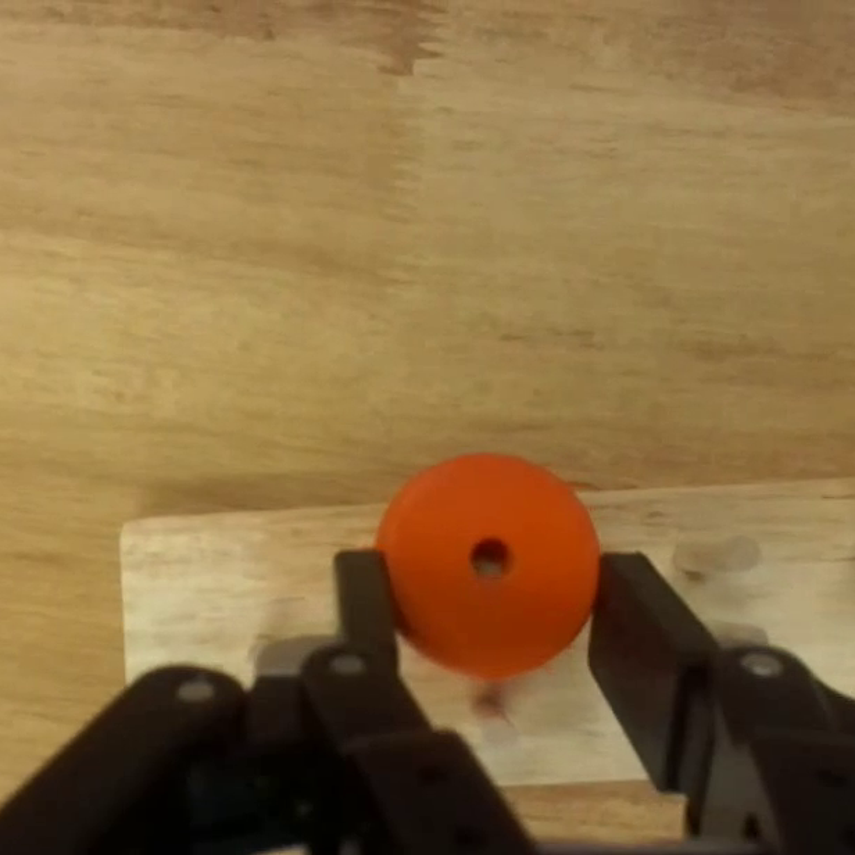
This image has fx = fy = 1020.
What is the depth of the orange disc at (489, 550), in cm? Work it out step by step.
True size ≈ 3.6 cm
Edges: (462, 457), (524, 670)
Size in the image = sqrt((524 - 462)^2 + (670 - 457)^2) = 222 px
Depth = focal length * true size / size in the image = 1020 * 3.6 / 222 = 16.5 cm
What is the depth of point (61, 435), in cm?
21.0
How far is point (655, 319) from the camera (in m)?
0.205
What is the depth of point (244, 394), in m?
0.208
